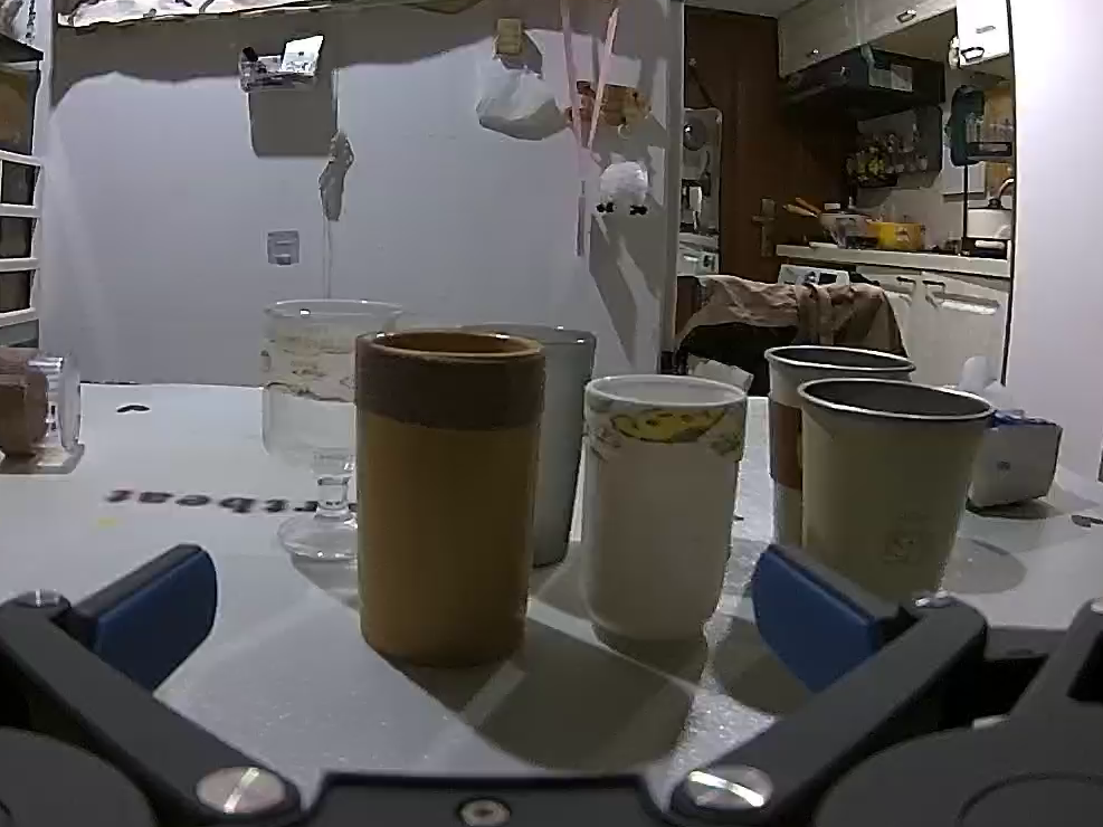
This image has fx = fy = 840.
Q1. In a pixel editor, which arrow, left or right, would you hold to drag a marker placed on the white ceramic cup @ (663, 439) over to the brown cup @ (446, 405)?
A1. Left.

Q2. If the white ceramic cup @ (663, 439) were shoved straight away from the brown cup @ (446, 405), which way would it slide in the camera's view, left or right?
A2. Right.

